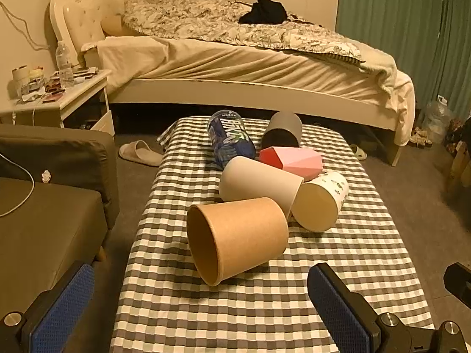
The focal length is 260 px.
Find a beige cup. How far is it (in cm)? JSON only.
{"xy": [231, 237], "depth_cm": 23.5}
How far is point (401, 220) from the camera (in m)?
1.028
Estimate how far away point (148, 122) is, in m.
1.630
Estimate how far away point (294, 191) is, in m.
0.300
